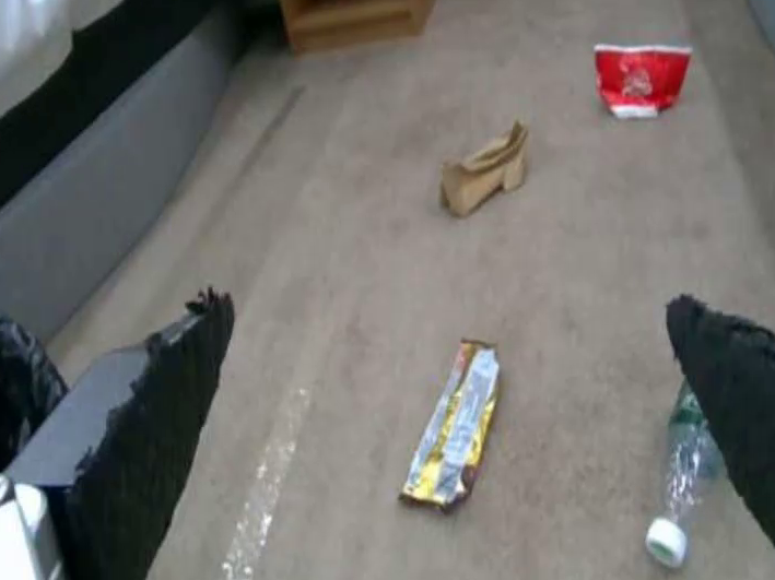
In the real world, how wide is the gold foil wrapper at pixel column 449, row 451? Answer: 6.8 cm
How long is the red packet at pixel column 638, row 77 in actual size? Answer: 14.5 cm
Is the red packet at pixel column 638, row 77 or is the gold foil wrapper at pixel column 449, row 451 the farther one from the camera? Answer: The red packet
